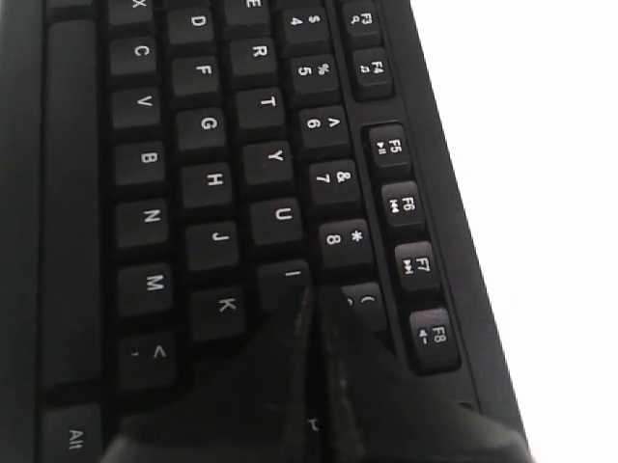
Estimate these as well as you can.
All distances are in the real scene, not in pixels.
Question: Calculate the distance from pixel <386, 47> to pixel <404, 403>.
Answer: 12.5 cm

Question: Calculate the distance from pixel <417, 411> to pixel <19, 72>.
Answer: 15.6 cm

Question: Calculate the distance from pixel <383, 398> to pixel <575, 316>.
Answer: 11.1 cm

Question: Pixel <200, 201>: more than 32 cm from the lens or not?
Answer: nope

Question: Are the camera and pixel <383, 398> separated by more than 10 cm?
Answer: nope

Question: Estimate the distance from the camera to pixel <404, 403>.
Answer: 6.5 cm

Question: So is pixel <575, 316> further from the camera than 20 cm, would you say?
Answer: nope

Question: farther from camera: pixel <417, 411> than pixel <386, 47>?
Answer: nope

